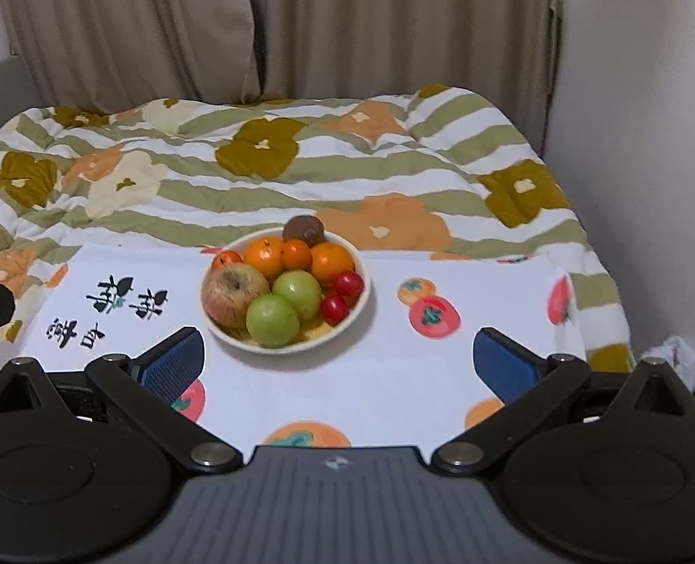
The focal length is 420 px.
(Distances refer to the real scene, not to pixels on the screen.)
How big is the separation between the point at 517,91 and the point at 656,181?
29.29 inches

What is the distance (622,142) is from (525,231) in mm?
438

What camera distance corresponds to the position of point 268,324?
15.56 inches

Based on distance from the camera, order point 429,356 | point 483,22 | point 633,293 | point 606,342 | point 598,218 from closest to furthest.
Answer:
1. point 429,356
2. point 606,342
3. point 633,293
4. point 598,218
5. point 483,22

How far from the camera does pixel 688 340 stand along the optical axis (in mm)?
658

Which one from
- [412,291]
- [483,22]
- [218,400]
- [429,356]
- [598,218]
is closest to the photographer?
[218,400]

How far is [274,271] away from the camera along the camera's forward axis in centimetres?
48.3

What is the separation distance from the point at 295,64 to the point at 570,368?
1.471 m

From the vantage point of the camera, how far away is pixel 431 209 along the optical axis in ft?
2.882

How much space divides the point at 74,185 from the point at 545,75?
61.95 inches

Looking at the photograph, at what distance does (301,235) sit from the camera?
1.579ft

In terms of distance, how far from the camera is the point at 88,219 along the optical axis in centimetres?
94.4

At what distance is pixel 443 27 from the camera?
120.3 centimetres

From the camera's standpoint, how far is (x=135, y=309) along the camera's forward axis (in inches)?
19.30

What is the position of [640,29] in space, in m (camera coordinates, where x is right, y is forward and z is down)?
(0.714, 0.687, -0.570)

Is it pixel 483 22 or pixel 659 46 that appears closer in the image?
pixel 659 46

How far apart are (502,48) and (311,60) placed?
67.6cm

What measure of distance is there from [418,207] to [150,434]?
2.833ft

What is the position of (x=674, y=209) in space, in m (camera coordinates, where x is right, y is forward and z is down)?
(0.716, 0.708, -0.131)

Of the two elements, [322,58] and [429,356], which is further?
[322,58]

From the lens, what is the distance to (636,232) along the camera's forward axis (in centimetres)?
86.9

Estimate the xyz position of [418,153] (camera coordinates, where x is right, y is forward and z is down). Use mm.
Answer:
(174, 985, -310)
